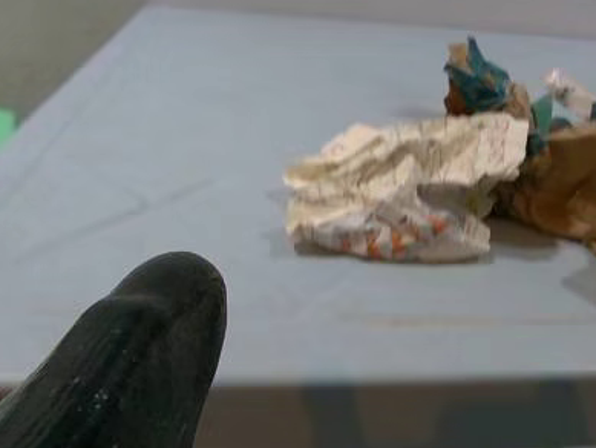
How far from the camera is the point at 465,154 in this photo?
31.0 centimetres

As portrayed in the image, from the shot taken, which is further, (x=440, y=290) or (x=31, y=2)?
(x=31, y=2)

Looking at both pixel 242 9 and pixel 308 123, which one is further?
pixel 242 9

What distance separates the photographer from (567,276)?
29.0cm

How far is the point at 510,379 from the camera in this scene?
8.90 inches

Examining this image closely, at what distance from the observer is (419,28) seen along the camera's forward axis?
0.90 m

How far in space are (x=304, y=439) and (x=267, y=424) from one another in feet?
0.05

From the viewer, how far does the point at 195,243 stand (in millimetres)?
295

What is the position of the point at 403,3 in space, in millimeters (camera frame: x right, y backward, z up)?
(158, -912, 326)

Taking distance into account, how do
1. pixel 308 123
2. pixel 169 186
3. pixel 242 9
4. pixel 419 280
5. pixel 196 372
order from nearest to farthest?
pixel 196 372, pixel 419 280, pixel 169 186, pixel 308 123, pixel 242 9

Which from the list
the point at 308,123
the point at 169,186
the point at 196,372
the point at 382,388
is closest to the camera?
the point at 196,372

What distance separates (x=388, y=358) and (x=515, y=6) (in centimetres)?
84.3

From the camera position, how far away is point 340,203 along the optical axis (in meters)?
0.30

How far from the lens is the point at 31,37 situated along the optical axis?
932mm

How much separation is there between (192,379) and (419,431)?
6.40 inches

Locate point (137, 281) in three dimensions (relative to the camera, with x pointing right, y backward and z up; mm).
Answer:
(-22, -91, -8)

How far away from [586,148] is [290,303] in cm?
17.4

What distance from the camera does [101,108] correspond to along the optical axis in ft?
1.54

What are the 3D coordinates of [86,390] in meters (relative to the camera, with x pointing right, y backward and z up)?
(-0.021, -0.065, -0.017)

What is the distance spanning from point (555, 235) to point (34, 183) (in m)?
0.28

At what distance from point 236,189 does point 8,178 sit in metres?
0.12

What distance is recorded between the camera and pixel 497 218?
34.0cm
